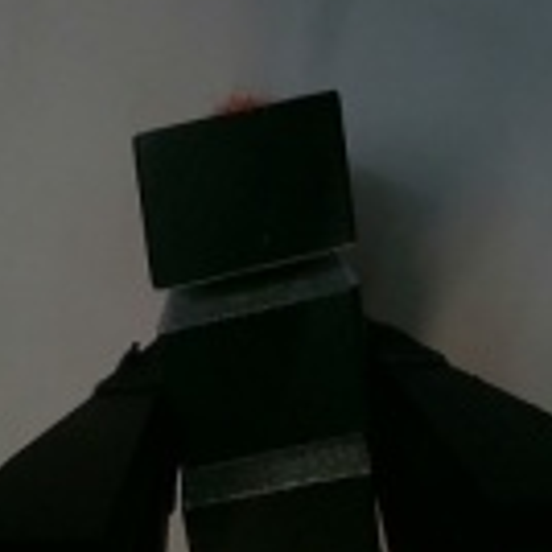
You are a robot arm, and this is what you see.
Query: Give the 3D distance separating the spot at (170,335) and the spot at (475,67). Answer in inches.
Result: 4.5 in
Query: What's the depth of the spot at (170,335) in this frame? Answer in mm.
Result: 101 mm
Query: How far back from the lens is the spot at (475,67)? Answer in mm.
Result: 176 mm
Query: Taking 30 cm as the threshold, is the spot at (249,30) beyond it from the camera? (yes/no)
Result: no
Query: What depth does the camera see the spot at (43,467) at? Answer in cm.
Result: 8.7 cm
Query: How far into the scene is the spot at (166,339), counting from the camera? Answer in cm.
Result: 10.2 cm
